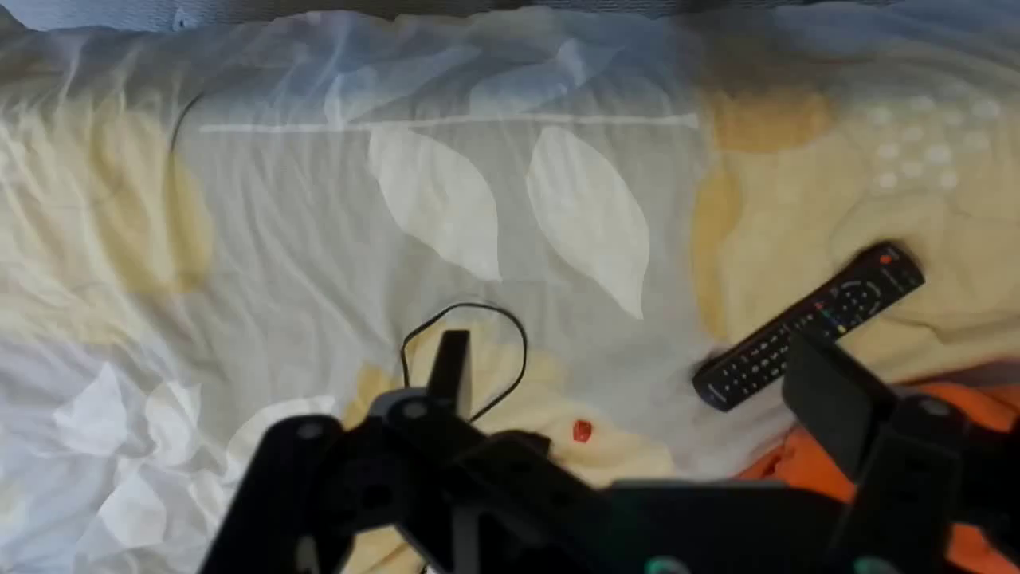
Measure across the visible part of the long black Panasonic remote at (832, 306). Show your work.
Physical span: about 21.0 cm
Edge pixels: (700, 395), (909, 256)
Apparent span = sqrt((909 - 700)^2 + (395 - 256)^2) = 251 px
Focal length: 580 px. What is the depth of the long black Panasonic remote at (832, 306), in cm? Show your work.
Distance from the camera = focal length * physical span / apparent span = 580 * 21.0 / 251 = 48.5 cm
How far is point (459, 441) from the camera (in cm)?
10.4
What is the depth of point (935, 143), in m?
0.45
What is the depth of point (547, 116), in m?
0.51
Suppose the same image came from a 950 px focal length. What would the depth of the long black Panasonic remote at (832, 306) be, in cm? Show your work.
Distance from the camera = focal length * physical span / apparent span = 950 * 21.0 / 251 = 79.5 cm
